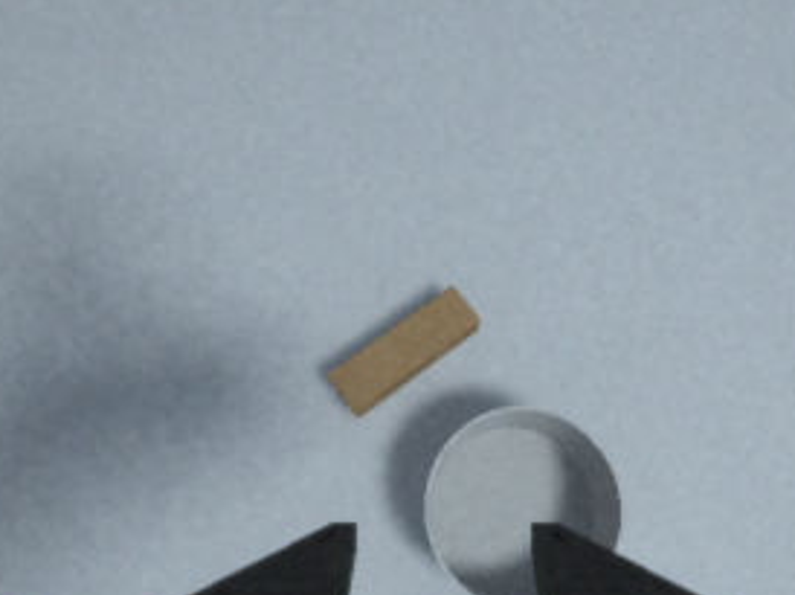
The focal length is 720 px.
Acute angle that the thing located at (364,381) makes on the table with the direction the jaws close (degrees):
38
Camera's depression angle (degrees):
71
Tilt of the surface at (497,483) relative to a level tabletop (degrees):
0
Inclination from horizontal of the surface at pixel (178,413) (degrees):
0
